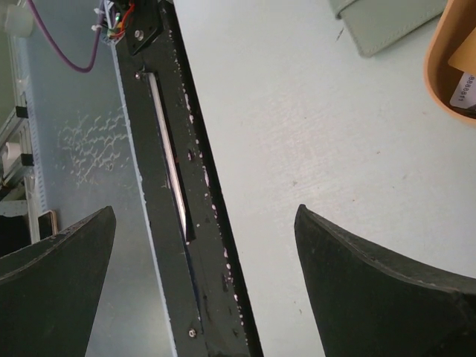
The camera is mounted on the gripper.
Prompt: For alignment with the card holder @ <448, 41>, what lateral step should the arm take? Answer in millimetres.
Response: 152 mm right, approximately.

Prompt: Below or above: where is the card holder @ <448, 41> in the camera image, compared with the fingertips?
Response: The card holder @ <448, 41> appears above the fingertips in the camera image.

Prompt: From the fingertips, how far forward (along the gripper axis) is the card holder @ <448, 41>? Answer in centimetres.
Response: About 10.9 cm, forward only.

